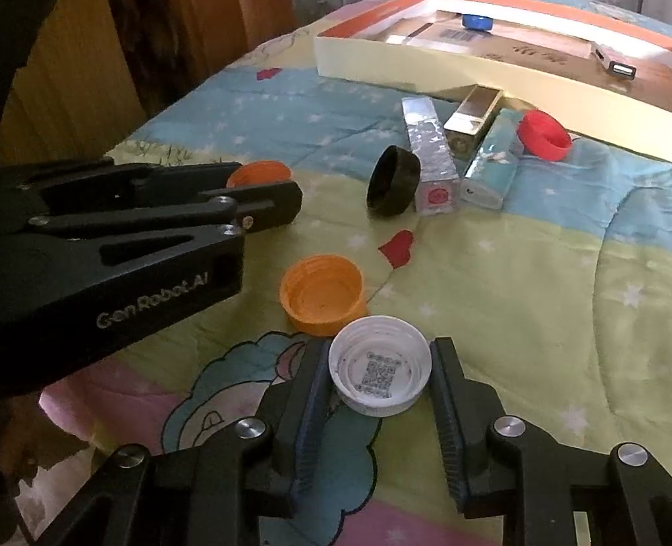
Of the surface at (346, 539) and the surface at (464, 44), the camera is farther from the surface at (464, 44).
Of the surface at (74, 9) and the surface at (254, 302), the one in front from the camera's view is the surface at (254, 302).
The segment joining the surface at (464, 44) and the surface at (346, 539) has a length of 34.7 cm.
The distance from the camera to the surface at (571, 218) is 15.9 cm.
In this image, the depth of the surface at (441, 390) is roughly 9.1 cm.
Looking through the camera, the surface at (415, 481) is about 10.5 cm away.
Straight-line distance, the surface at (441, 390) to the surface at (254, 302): 8.7 cm.
